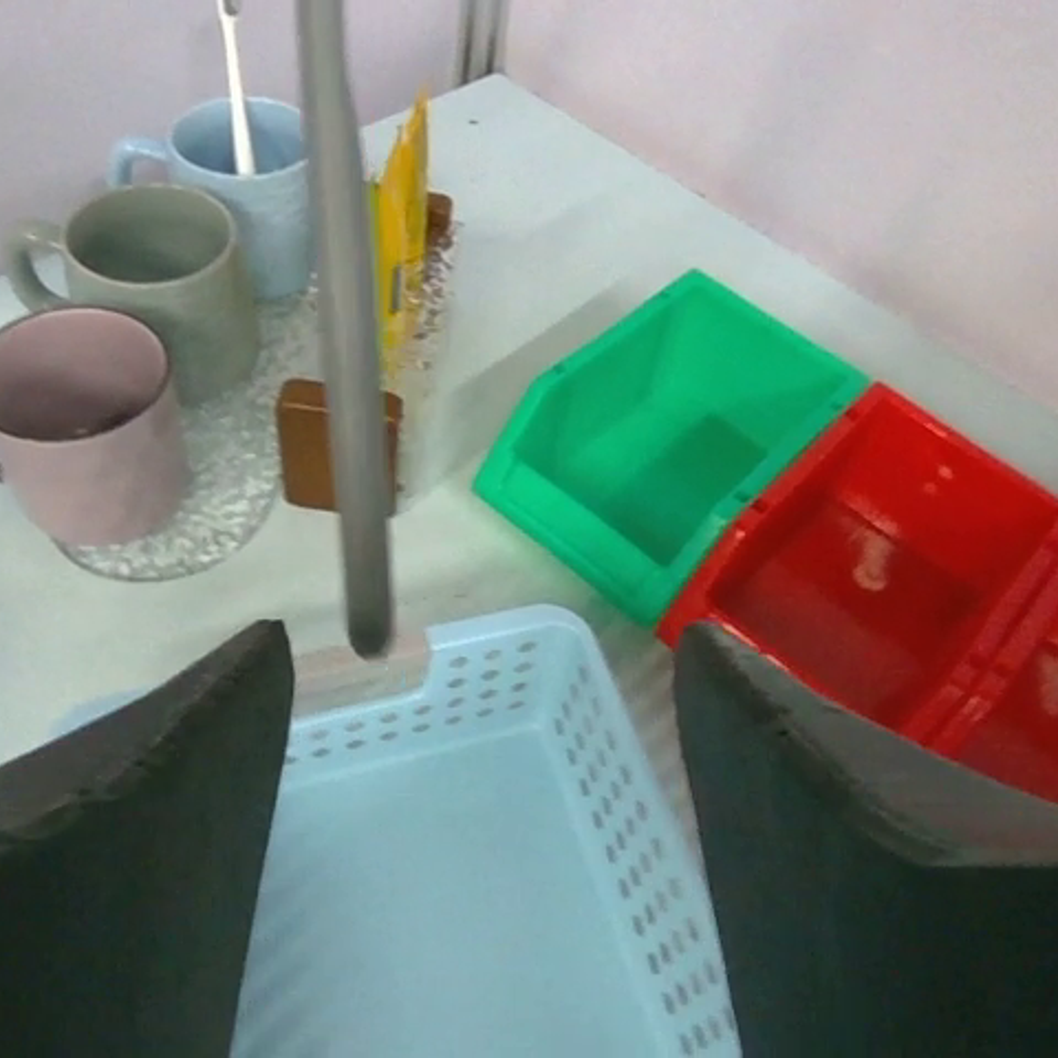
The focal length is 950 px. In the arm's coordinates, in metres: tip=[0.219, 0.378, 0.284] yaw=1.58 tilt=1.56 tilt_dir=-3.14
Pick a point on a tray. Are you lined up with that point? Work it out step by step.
Tray: at (486, 924)
Going straight down, the gripper lands at: (449, 1023)
Offset right in the picture: about 0.013 m
Offset up in the picture: about 0.037 m
Picture right, in the arm's axes = (cos(yaw), sin(yaw)) = (cos(1.58), sin(1.58)) = (-0.009, 1.000)
Picture up, in the arm's axes = (-sin(yaw), cos(yaw)) = (-1.000, -0.009)
Move = offset right * picture right + offset up * picture up = 0.013 * (-0.009, 1.000) + 0.037 * (-1.000, -0.009) = (-0.037, 0.013) m
New position = tip + move = (0.219, 0.378) + (-0.037, 0.013) = (0.182, 0.391) m
Length of the move = sqrt((-0.037)^2 + 0.013^2) = 0.039 m
Lined up (within 0.02 m)? 0.039 >= 0.02, so no
